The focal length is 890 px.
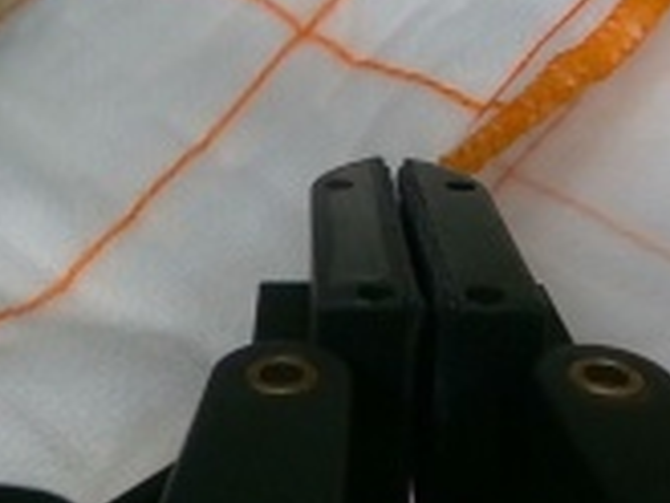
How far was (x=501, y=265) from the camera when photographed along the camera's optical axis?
8.2 cm

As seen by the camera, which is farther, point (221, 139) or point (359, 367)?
point (221, 139)

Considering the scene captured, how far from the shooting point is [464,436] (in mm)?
77

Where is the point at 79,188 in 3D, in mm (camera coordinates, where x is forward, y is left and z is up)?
(140, 41, 10)

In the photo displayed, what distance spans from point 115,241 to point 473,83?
64 millimetres

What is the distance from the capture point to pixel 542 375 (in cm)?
7.3

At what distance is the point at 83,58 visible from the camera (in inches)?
5.96

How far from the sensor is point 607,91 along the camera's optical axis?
0.480 feet

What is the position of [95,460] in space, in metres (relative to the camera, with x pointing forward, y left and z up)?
(0.096, 0.026, -0.023)

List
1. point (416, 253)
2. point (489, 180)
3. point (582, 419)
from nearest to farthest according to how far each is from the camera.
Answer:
point (582, 419), point (416, 253), point (489, 180)

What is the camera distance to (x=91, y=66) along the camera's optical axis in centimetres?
15.0

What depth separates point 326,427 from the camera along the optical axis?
65 millimetres

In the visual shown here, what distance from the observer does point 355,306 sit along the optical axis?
0.249ft

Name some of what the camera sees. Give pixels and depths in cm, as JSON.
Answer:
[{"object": "narrow strip", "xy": [54, 180], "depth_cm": 14.1}]

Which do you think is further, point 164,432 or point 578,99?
point 578,99

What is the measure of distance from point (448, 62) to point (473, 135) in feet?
0.050

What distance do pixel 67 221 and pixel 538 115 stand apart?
0.254 ft

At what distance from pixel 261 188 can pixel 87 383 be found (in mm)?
48
